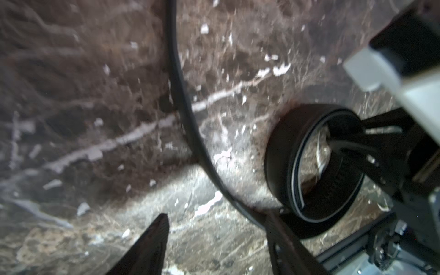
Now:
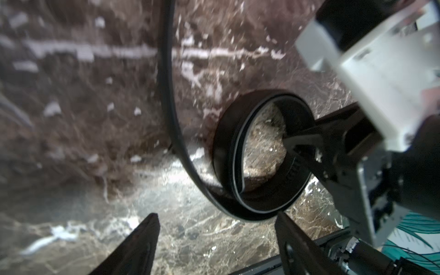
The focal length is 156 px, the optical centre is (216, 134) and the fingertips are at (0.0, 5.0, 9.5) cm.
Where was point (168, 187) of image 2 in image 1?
[196, 233]
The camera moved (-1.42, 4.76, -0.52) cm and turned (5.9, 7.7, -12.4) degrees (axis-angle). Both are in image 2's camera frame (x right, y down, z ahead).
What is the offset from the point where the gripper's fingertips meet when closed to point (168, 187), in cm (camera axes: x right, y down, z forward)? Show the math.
In image 1: (196, 233)
Lens distortion: small
Corrected for the turn = (196, 233) rotated by (-5.9, -7.7, 12.4) degrees = (147, 252)
Parallax in y = 252 - 187 = 65 px
Pixels from centre = 252 - 134 = 118 px
Depth = (focal length × move down - pixels from centre × move ahead) / parallax = (156 × 4.76 - 118 × (-0.52)) / 65 = (742.56 - (-61.36)) / 65 = 803.92 / 65 = 12.4 cm
Right of the camera ≈ -3.8 cm
Down from the camera ≈ 4.0 cm
From the fingertips = (right, down, depth) - fingertips = (-3.8, 4.0, 12.4) - (0.0, 5.0, 9.5) = (-3.8, -1.0, 2.9) cm
Would closing now pinch that exact spot? no
